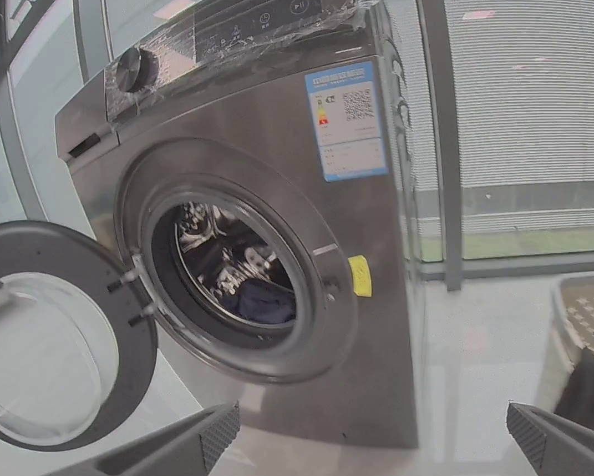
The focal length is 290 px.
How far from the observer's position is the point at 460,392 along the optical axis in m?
0.585

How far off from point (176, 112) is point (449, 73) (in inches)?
29.43

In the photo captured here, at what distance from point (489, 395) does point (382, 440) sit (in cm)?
30.3

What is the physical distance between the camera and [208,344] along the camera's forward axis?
0.561 meters

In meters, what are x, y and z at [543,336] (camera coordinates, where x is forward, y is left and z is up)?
(0.621, -0.721, -0.290)

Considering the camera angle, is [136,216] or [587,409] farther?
[136,216]

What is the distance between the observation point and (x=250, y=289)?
0.680 metres

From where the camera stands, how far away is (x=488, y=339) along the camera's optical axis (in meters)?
0.703

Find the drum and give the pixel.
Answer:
(237,280)

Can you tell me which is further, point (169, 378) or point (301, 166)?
point (169, 378)

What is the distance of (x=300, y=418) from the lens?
1.847 ft

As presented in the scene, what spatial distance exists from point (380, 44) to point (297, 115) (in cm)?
10.6

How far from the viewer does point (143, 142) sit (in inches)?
15.31

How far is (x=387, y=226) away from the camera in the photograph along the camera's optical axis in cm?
30.2

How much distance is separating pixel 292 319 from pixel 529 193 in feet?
3.088

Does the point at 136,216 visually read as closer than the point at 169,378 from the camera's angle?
Yes

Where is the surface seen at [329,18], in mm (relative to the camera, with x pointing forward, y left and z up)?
(226, -19, 198)

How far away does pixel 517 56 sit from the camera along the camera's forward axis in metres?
0.650
